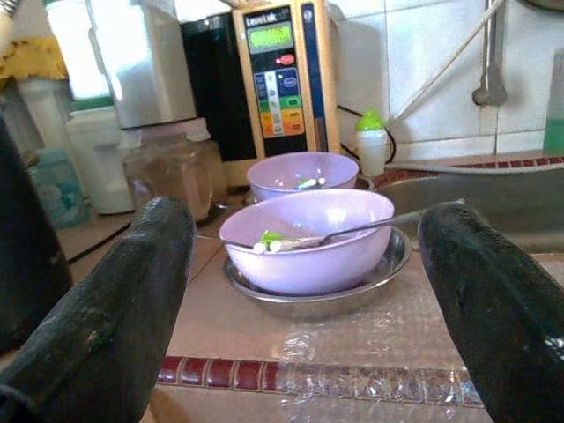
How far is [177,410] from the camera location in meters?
0.26

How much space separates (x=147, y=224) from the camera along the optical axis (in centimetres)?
8.4

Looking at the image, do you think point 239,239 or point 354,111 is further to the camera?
point 354,111

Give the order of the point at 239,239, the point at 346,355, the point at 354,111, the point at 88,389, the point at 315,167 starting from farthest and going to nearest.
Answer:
the point at 354,111 → the point at 315,167 → the point at 239,239 → the point at 346,355 → the point at 88,389

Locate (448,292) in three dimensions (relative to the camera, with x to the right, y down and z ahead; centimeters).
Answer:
(3.9, 1.9, 8.3)

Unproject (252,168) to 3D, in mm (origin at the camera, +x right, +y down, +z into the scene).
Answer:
(-43, -57, 480)

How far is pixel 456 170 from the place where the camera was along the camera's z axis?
60.9cm

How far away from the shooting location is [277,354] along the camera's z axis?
248mm

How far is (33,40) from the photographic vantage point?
635 millimetres

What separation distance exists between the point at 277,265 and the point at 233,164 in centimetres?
38.1

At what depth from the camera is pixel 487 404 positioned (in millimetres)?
70

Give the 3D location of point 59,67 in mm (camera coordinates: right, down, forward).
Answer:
(-411, -263, 644)

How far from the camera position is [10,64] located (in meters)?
0.64

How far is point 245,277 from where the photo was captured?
284mm

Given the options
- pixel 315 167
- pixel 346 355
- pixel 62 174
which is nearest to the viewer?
pixel 346 355

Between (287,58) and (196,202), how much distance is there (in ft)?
0.83

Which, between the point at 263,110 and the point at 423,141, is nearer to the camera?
the point at 263,110

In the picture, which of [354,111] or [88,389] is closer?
[88,389]

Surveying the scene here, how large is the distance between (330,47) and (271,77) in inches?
3.92

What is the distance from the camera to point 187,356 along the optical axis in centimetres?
26.2

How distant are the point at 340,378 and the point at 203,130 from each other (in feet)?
1.25

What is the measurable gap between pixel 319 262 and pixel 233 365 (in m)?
0.09

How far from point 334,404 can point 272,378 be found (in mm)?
42
